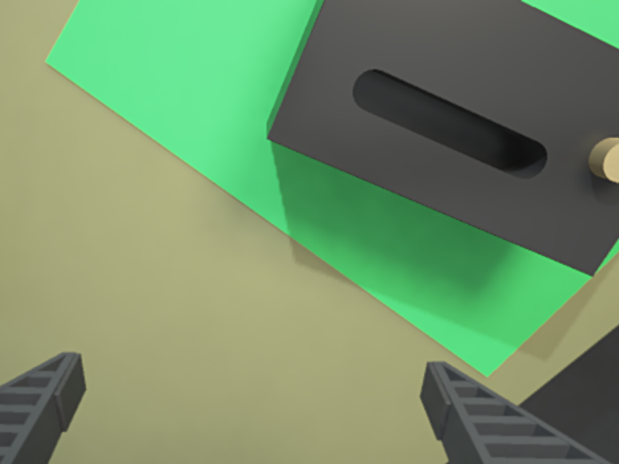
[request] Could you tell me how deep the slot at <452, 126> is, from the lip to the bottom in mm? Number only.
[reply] 22
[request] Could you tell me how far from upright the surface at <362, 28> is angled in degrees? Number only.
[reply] 90
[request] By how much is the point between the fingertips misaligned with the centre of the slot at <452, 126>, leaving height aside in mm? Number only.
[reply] 101
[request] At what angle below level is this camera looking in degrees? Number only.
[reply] 71
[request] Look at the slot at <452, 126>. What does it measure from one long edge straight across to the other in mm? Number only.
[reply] 17
